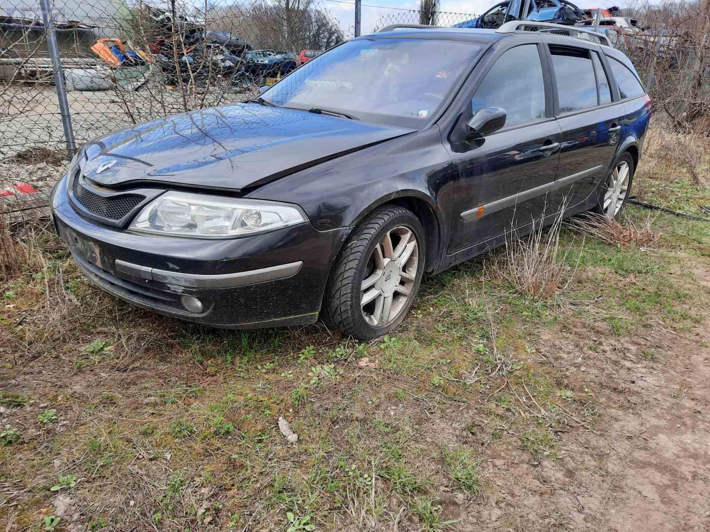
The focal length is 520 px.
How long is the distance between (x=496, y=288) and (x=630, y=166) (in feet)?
8.37

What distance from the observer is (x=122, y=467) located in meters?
1.88

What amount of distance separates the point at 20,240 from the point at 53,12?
1620 millimetres

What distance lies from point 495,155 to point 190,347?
2066mm

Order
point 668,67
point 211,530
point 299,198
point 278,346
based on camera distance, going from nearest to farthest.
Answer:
point 211,530 < point 299,198 < point 278,346 < point 668,67

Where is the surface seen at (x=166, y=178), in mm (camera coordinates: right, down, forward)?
(-827, -385, 2279)

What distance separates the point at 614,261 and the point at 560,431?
2.26 m

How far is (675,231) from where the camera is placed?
488 centimetres

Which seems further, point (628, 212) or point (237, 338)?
point (628, 212)

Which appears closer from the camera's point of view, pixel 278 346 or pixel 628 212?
pixel 278 346

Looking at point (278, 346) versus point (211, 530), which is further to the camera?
point (278, 346)

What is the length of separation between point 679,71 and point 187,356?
36.7ft

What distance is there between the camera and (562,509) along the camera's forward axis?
6.12 ft

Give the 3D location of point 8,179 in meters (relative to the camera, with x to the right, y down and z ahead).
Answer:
(-2.44, -0.61, 3.65)

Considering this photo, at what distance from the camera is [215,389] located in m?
2.34

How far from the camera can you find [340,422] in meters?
2.19

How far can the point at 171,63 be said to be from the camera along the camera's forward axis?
450cm

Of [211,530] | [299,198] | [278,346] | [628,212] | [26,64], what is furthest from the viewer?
[628,212]

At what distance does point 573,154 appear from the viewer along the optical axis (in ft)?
12.7

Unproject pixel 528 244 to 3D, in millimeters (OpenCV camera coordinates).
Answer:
(1257, -156, 3758)

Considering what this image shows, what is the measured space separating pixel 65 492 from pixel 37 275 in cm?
184

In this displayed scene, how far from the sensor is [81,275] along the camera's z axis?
10.5ft

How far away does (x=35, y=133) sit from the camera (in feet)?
12.4
